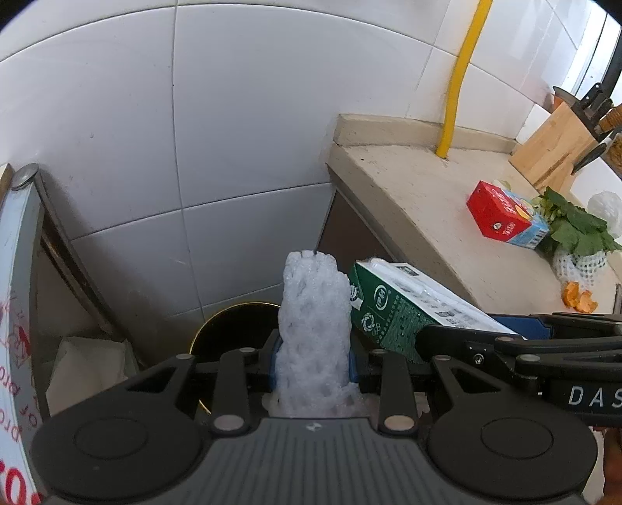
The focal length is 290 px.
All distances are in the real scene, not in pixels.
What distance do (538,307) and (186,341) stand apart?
65.9 cm

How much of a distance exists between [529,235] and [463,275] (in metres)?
0.155

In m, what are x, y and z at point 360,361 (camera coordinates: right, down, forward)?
(0.018, 0.037, 0.105)

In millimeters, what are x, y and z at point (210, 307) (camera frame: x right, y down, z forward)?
(-205, 85, 540)

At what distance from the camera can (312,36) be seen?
0.233 m

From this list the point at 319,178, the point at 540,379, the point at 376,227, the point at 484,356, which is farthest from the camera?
the point at 319,178

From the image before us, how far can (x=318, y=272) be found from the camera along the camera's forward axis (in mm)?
125

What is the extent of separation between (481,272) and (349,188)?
0.201 metres

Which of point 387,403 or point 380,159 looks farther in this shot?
point 380,159

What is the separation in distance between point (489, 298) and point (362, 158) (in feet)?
0.766

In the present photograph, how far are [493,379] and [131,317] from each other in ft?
1.780

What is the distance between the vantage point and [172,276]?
0.425 meters

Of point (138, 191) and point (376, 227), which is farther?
point (376, 227)

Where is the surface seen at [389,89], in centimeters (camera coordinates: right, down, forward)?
(10.3, -23.8, 33.2)

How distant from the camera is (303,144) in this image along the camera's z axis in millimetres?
353

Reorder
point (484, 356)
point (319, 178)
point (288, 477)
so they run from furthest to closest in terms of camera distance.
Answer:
point (319, 178)
point (484, 356)
point (288, 477)

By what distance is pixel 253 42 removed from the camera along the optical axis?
0.216m

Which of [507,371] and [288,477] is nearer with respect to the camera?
[288,477]

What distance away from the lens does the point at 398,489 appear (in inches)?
1.57

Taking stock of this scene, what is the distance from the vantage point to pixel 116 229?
30.8 centimetres

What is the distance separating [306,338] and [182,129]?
269 mm

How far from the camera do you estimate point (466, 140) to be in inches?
18.90

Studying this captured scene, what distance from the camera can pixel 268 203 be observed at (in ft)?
1.331
